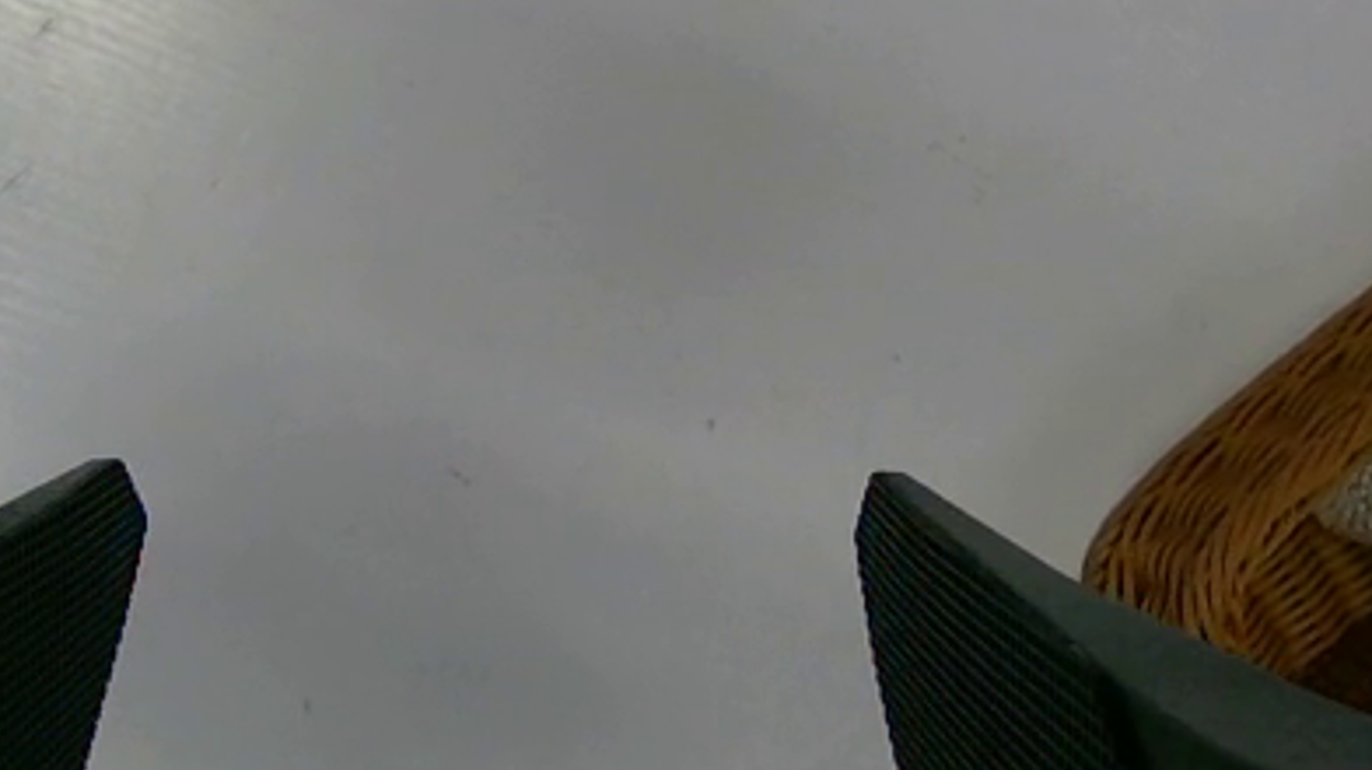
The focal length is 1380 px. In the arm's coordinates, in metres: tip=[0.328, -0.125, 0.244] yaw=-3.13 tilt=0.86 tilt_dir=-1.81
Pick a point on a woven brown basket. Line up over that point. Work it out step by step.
Woven brown basket: pixel (1216, 544)
Spot straight below the gripper: (284, 346)
Gap right in the picture ≈ 0.256 m
Gap up in the picture ≈ -0.054 m
Picture right, in the arm's axes = (cos(yaw), sin(yaw)) = (cos(-3.13), sin(-3.13)) = (-1.000, -0.012)
Picture up, in the arm's axes = (-sin(yaw), cos(yaw)) = (0.012, -1.000)
Move = gap right × picture right + gap up × picture up = 0.256 × (-1.000, -0.012) + (-0.054) × (0.012, -1.000) = (-0.257, 0.051) m
Target = tip + move = (0.328, -0.125) + (-0.257, 0.051) = (0.071, -0.074) m
Distance to move = √((-0.257)² + 0.051²) = 0.262 m
Lined up before moving (within 0.02 m)? 0.262 ≥ 0.02, so no
